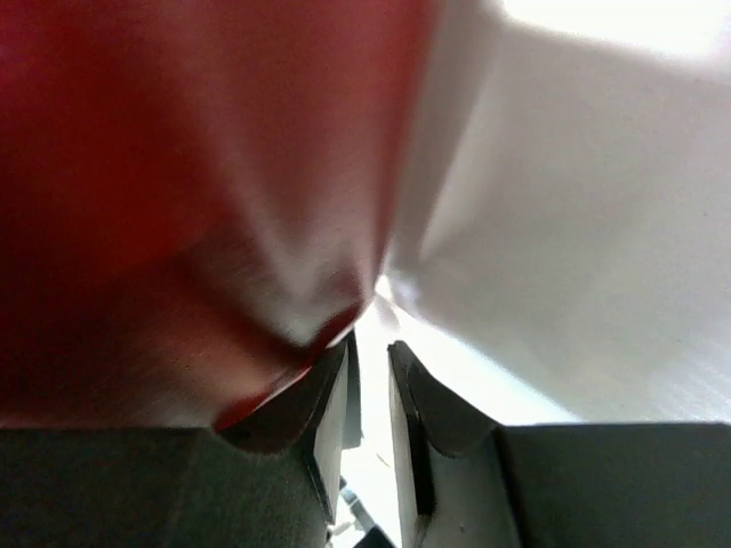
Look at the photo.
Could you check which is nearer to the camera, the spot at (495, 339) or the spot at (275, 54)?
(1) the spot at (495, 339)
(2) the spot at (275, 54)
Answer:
(2) the spot at (275, 54)
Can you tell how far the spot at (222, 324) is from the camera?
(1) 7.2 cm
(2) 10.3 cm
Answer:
(2) 10.3 cm
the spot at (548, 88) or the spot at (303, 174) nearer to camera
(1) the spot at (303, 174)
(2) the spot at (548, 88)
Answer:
(2) the spot at (548, 88)
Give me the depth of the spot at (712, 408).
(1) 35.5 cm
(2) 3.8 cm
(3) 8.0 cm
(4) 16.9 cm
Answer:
(3) 8.0 cm
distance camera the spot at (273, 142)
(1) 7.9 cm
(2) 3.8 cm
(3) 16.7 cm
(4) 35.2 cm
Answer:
(1) 7.9 cm
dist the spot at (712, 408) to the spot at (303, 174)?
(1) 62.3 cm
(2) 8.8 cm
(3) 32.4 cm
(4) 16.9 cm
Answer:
(2) 8.8 cm
